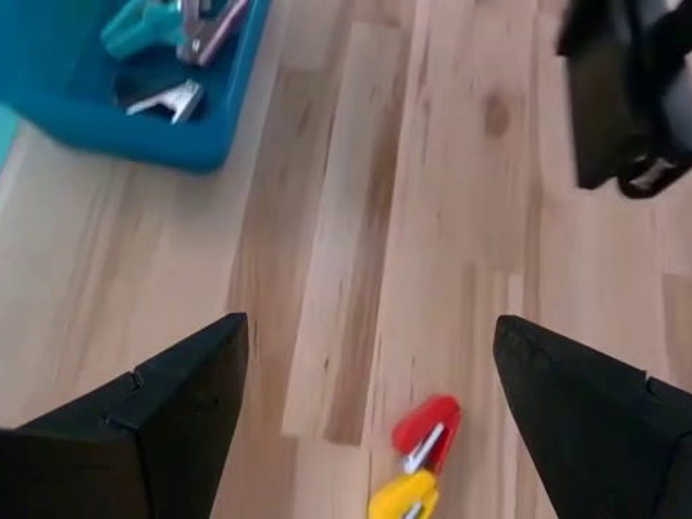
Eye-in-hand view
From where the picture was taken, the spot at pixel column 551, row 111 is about 336 millimeters away.
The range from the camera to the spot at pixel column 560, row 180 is 320 millimeters.
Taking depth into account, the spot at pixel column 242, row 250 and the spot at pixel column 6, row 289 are 130 millimeters apart.
